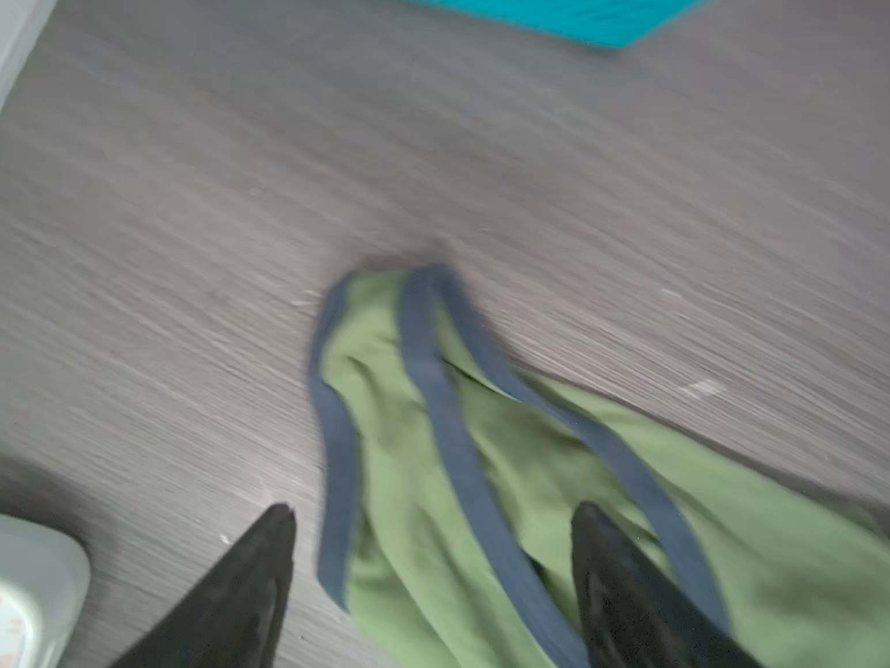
[request] Looking at the image, is the teal basket seen at <604, 12> situated on the gripper's left or right?
[reply] Right.
[request] Measured only along the gripper's pointing direction, how far away from the fingertips is the teal basket seen at <604, 12>? Use centimetres.
[reply] Roughly 17.8 centimeters.
[request] If the gripper moves 20 centimeters in the direction it points, is it still short of the strap seen at <432, 283>, or not? True or false?
[reply] False.
[request] In the image seen by the wrist camera, must the arm shift upward or downward to aim at the teal basket seen at <604, 12>?
[reply] Up.
[request] How far must I translate sideways so my jaws align with the strap seen at <432, 283>? Use centimetres.
[reply] 0.8 centimeters right.
